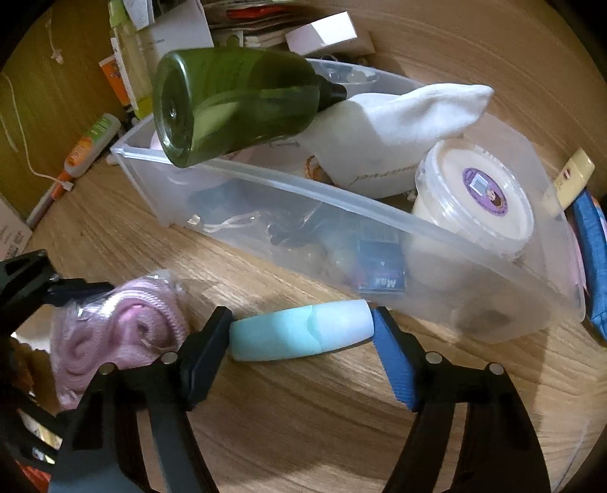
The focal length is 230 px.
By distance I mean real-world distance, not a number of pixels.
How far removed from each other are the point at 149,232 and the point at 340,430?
0.593 ft

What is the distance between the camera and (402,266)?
81 mm

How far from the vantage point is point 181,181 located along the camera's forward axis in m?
0.09

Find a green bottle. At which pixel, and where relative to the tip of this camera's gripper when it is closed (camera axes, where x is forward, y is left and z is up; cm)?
(235, 98), offset (-7.6, 1.9, 7.9)

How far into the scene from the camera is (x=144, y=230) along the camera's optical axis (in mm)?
154

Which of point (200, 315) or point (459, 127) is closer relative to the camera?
point (459, 127)

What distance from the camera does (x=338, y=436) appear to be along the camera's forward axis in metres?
0.09

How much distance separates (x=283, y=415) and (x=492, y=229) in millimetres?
126

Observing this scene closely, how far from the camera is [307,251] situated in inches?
4.08

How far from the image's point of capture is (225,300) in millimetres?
126

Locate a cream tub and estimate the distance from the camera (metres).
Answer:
(478, 197), 0.078 metres

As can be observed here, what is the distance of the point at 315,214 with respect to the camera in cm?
7.5

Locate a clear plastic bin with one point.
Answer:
(266, 212)

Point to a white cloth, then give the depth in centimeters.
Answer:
[398,117], 8.5 centimeters

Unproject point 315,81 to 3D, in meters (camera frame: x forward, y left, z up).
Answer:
(0.072, -0.006, 0.065)

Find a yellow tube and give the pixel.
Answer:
(568, 178)

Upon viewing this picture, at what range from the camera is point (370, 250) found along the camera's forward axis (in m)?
0.08

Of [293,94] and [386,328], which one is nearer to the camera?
[293,94]

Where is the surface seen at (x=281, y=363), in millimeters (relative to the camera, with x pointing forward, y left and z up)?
(109, 10, -56)

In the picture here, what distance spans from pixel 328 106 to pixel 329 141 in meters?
0.02

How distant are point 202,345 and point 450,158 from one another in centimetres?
13.3

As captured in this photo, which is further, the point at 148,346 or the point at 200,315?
the point at 200,315

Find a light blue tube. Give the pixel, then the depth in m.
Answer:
[300,333], 0.102 m
